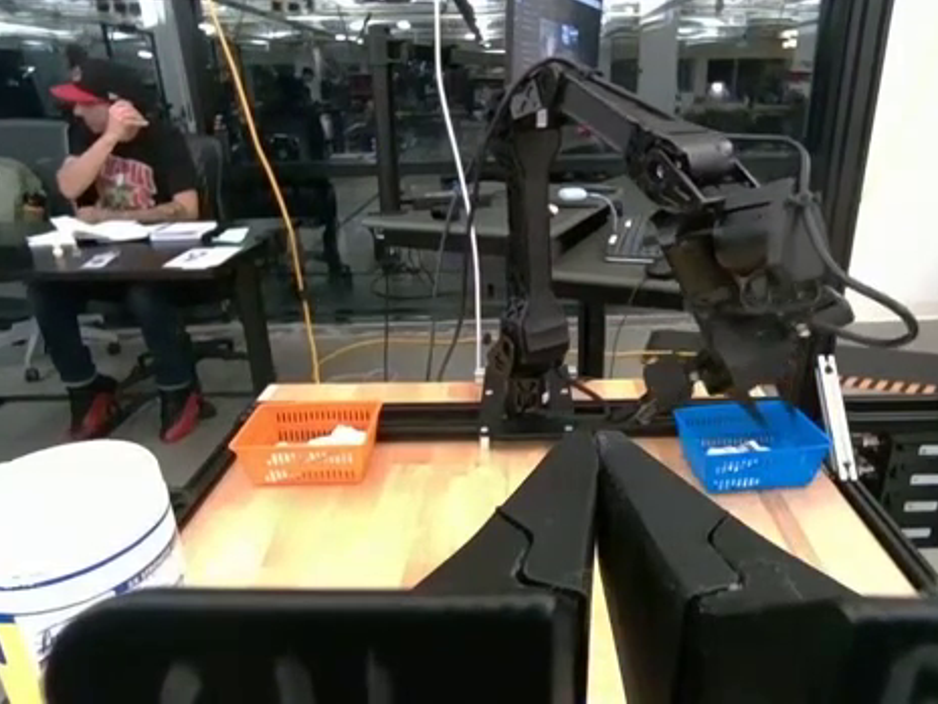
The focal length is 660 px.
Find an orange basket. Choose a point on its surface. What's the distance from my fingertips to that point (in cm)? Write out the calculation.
Where the fingertips would meet: pixel (595, 461), depth ~ 11.0 cm
Orange basket: pixel (279, 460), depth ~ 74.6 cm
Ahead = object depth - fingertip depth = 74.6 - 11.0 = 63.6 cm
Right of the fingertips ~ -30.2 cm
Down from the fingertips ~ 11.1 cm
Distance = sqrt(ahead**2 + right**2 + down**2) = sqrt(63.6**2 + (-30.2)**2 + 11.1**2) = 71.3 cm
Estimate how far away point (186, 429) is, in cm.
233.2
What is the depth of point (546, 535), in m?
0.068
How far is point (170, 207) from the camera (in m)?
2.305
